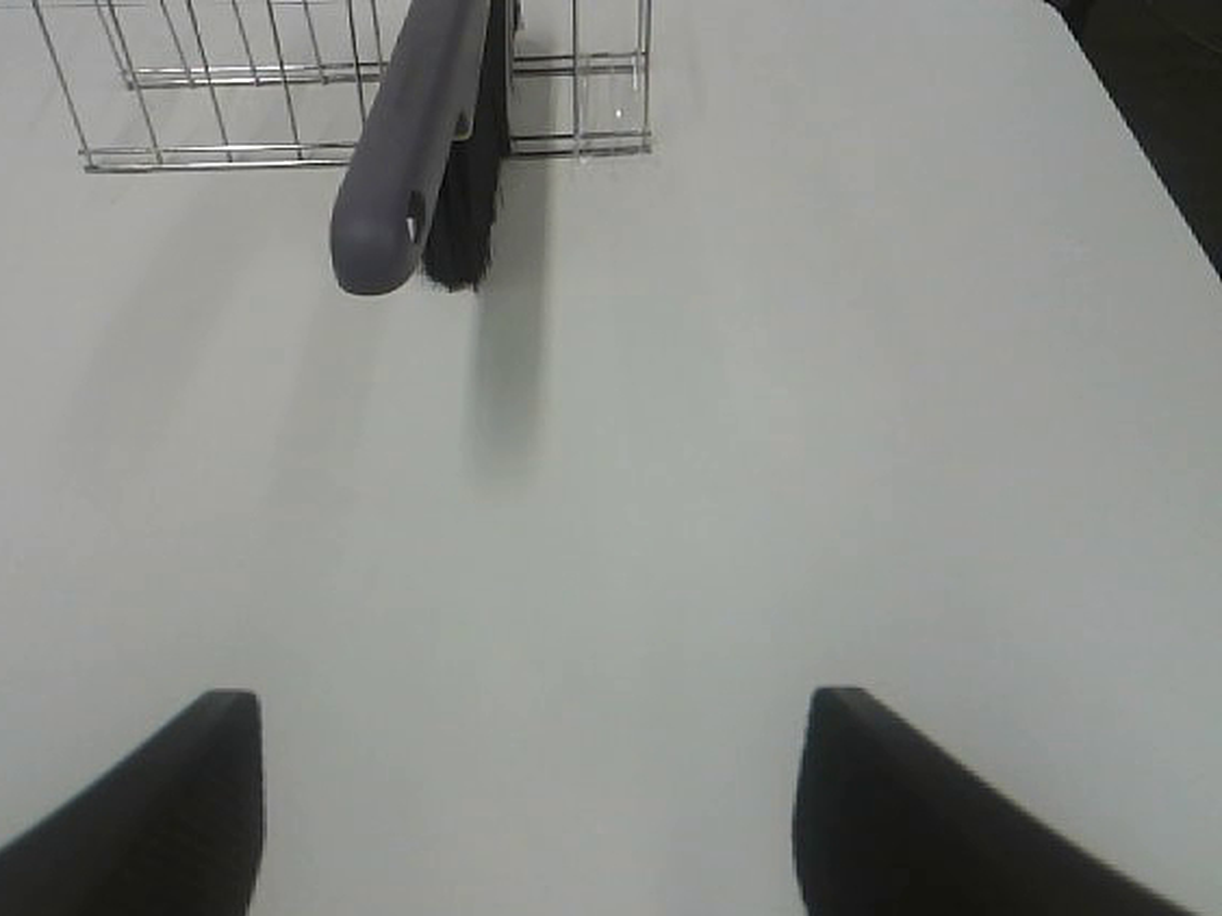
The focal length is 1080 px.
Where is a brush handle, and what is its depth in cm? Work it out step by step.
Position in the image: (424, 109)
Endpoints: (366, 126), (447, 157)
Size in the image = sqrt((447 - 366)^2 + (157 - 126)^2) = 87 px
Actual size ≈ 2.9 cm
Depth = focal length * actual size / size in the image = 1080 * 2.9 / 87 = 36.0 cm
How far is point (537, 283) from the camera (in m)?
0.52
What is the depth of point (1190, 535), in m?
0.42
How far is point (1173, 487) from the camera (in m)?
0.43
